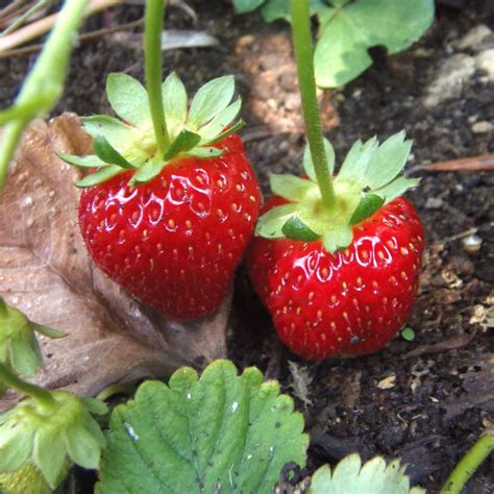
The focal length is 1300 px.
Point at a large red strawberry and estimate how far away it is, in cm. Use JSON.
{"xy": [169, 195], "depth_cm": 21.7}
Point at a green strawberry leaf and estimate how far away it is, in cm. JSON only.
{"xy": [174, 104], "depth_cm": 22.4}
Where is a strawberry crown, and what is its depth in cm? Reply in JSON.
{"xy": [140, 132], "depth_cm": 22.1}
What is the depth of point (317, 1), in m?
0.29
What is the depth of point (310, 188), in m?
0.23
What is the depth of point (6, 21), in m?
0.29
